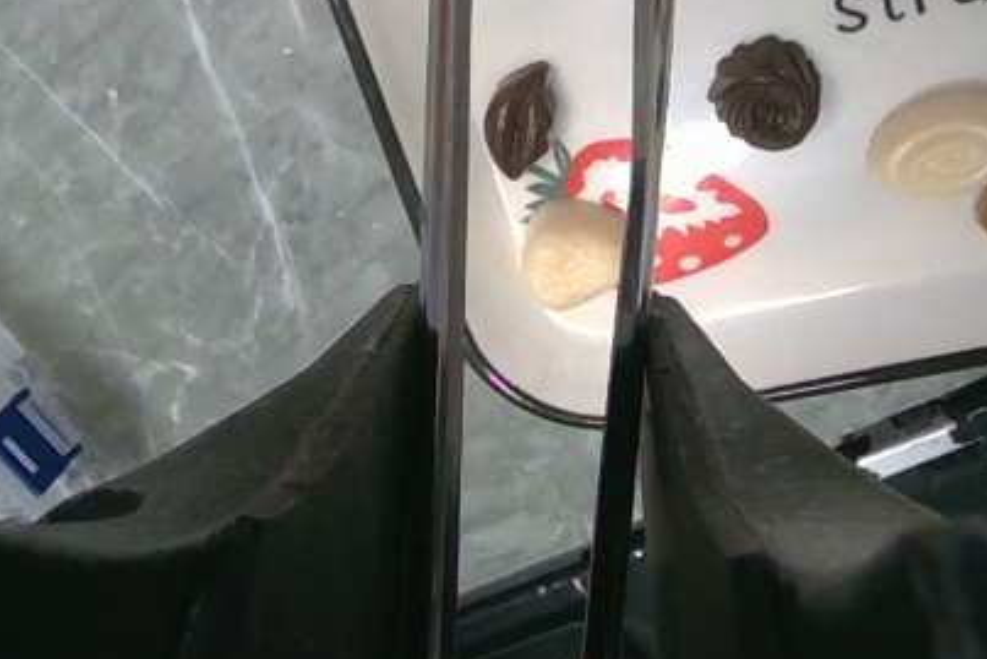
the chocolate at (765, 89) width estimate: 28 millimeters
the chocolate at (765, 89) camera distance: 265 millimeters
